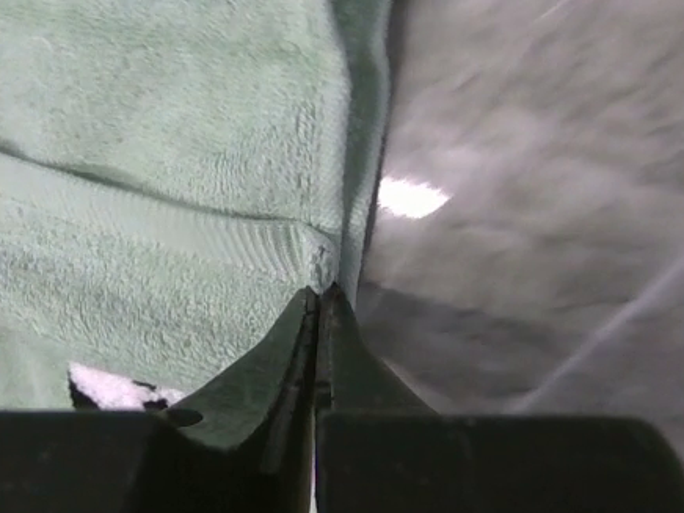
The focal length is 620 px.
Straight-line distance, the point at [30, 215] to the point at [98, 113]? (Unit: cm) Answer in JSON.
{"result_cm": 4.7}

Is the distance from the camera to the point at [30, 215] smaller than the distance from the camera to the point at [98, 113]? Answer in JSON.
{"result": false}

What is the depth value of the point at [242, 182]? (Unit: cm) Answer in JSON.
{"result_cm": 14.7}

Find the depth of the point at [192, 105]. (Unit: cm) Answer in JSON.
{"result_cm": 14.8}

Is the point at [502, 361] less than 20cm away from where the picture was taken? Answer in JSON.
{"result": true}

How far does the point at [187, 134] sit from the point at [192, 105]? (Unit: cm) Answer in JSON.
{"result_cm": 0.7}

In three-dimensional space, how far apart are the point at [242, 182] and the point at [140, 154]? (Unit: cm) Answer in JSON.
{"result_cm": 3.3}

